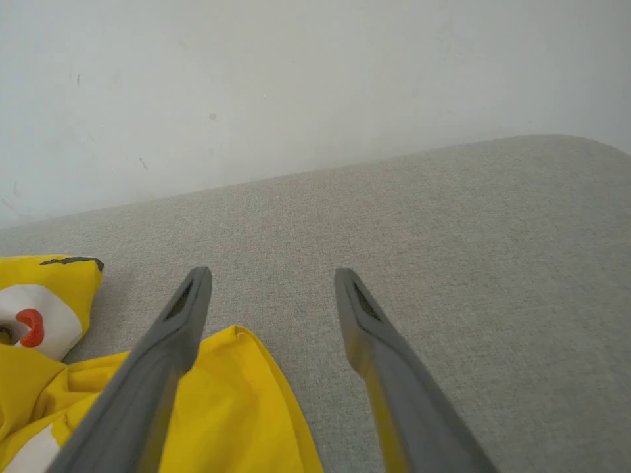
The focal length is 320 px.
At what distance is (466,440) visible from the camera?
6.2 centimetres

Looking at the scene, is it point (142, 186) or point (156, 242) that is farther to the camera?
point (142, 186)

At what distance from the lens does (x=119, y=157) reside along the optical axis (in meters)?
0.443

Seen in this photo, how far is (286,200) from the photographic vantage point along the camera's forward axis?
317 millimetres

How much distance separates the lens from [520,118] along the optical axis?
0.475m

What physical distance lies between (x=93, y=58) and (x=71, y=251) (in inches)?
9.62

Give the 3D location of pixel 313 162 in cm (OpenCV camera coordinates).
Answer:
(-0.4, -10.9, 48.6)

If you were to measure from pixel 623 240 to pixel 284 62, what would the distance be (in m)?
0.359

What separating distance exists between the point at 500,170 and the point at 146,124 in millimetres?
421

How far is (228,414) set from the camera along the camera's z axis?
0.501 feet

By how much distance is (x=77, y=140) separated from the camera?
41.8 centimetres

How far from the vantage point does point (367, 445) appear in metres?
0.150

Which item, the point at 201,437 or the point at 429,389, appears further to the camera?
the point at 201,437

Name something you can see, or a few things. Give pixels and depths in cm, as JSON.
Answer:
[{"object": "plain white wall", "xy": [183, 99], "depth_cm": 40.3}]

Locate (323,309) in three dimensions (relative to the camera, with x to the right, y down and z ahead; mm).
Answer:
(4, 45, 205)

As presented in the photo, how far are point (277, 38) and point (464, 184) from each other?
0.864 ft

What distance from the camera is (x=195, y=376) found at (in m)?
0.165

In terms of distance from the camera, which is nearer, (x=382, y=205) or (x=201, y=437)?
(x=201, y=437)
